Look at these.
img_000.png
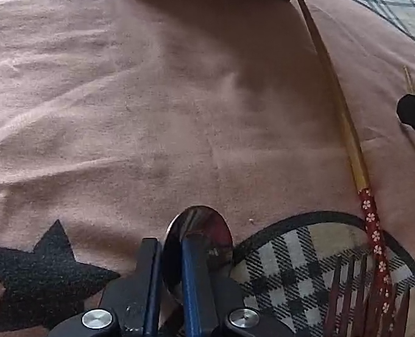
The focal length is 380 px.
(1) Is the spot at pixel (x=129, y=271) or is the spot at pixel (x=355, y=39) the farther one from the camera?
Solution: the spot at pixel (x=355, y=39)
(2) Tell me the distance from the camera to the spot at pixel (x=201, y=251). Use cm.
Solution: about 10.8 cm
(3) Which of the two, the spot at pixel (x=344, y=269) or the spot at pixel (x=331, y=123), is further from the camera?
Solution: the spot at pixel (x=331, y=123)
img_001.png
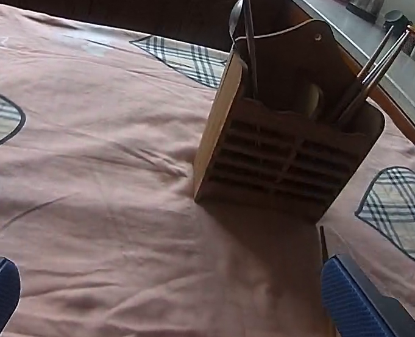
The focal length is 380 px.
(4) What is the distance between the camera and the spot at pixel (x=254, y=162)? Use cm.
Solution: about 33.8 cm
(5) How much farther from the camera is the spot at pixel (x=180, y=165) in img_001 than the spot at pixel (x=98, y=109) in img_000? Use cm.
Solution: 23.5 cm
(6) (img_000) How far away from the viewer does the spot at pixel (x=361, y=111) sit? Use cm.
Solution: about 20.6 cm
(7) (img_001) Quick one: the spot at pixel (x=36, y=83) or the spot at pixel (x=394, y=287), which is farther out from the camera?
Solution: the spot at pixel (x=36, y=83)
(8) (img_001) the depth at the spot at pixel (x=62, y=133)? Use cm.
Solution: about 36.2 cm
